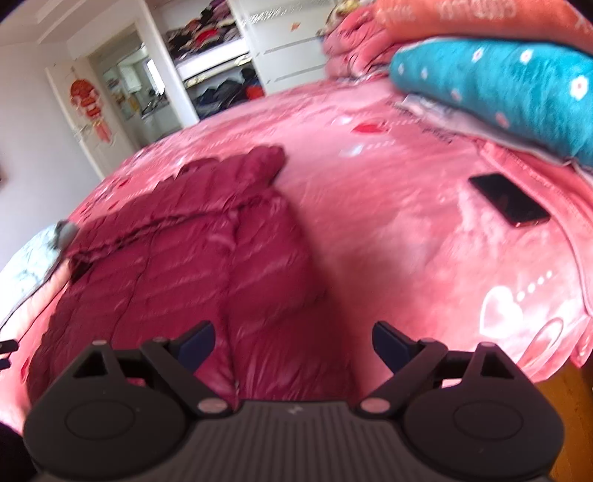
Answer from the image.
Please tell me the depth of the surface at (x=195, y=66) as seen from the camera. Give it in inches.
Roughly 74.7 inches
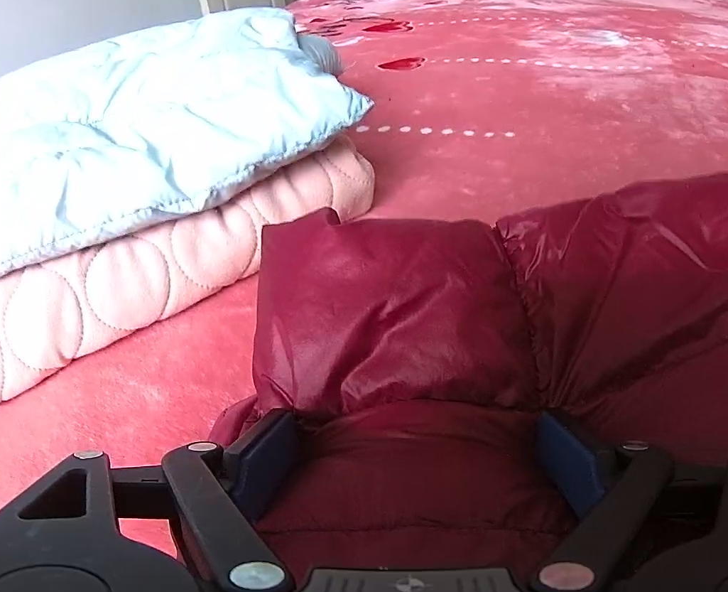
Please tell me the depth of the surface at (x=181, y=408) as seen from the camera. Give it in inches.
Roughly 6.8 inches
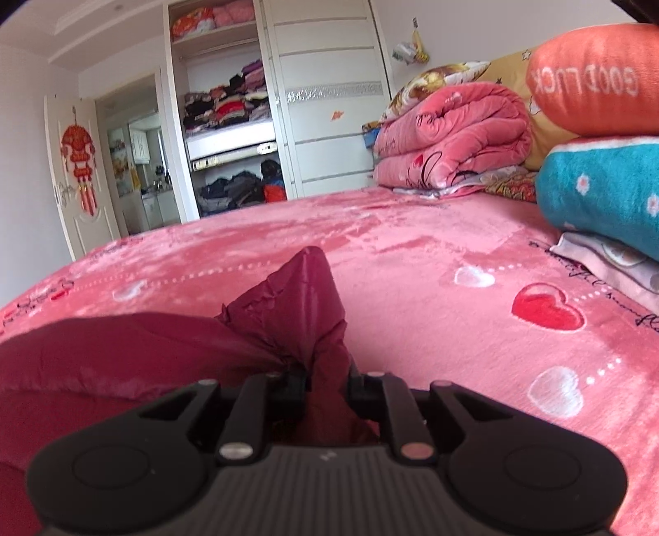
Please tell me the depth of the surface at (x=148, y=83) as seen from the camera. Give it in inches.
Roughly 78.3 inches
